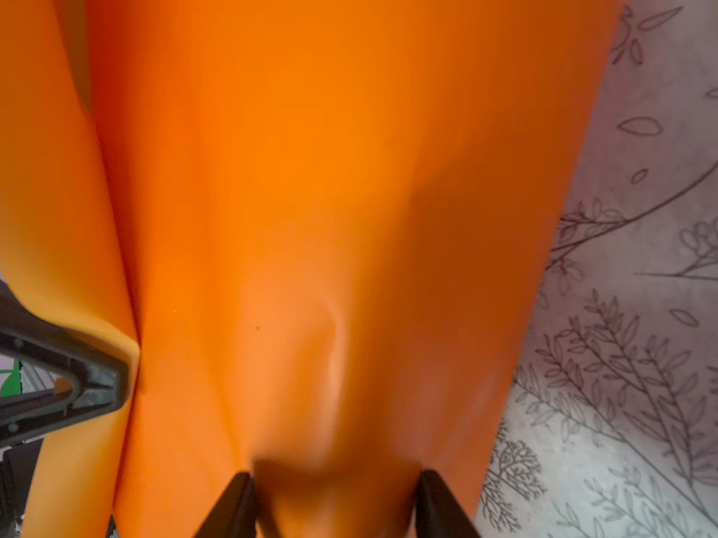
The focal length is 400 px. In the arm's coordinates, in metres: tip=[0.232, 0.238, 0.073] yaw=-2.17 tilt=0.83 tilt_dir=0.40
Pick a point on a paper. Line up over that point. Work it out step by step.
Paper: pixel (700, 483)
Going straight down, the gripper lands at: (332, 496)
Gap right in the picture ≈ 0.064 m
Gap up in the picture ≈ 0.000 m
Picture right, in the arm's axes = (cos(yaw), sin(yaw)) = (cos(-2.17), sin(-2.17)) = (-0.564, -0.826)
Picture up, in the arm's axes = (-sin(yaw), cos(yaw)) = (0.826, -0.564)
Move = gap right × picture right + gap up × picture up = 0.064 × (-0.564, -0.826) + 0.000 × (0.826, -0.564) = (-0.036, -0.053) m
New position = tip + move = (0.232, 0.238) + (-0.036, -0.053) = (0.196, 0.185) m
Distance to move = √((-0.036)² + (-0.053)²) = 0.064 m
Lined up before the move (within 0.02 m)? 0.064 ≥ 0.02, so no
